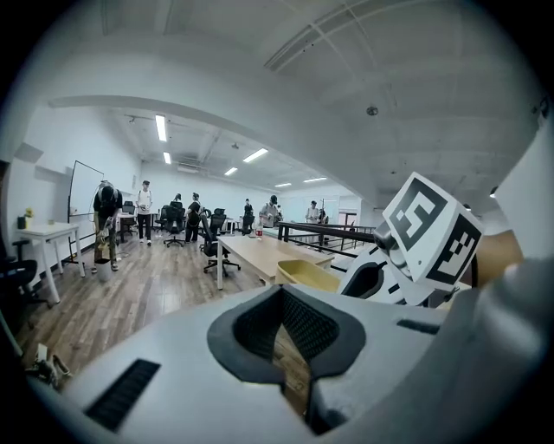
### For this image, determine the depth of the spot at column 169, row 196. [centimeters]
About 484.0 centimeters

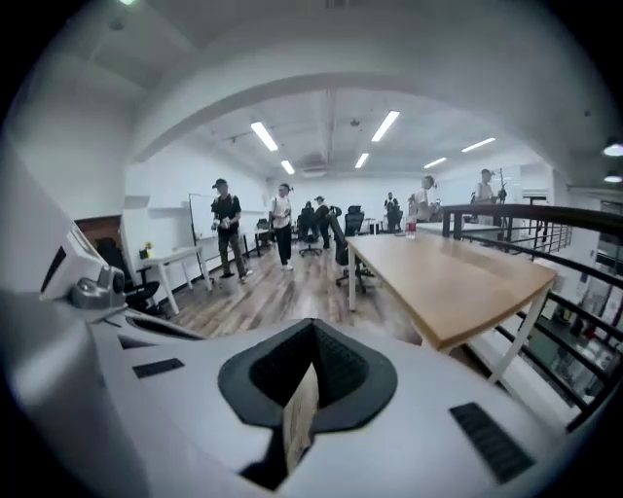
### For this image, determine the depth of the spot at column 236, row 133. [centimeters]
About 287.7 centimeters

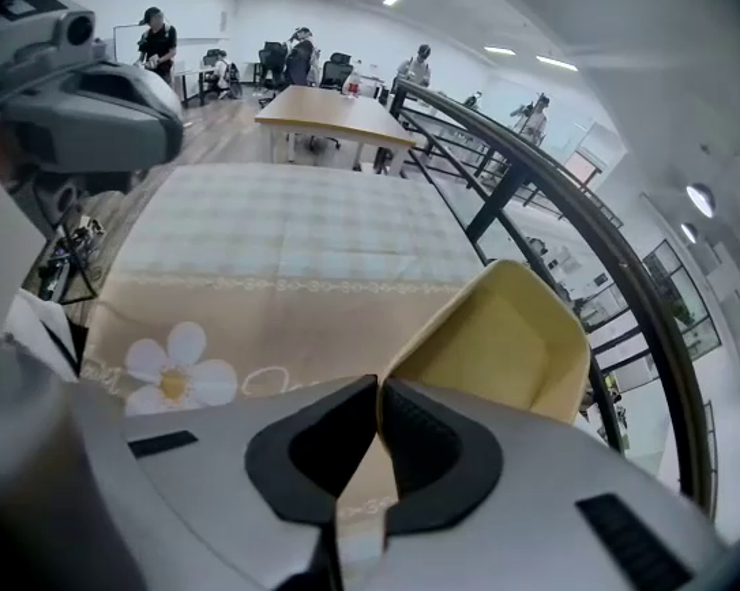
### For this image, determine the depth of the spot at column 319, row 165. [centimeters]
About 193.7 centimeters

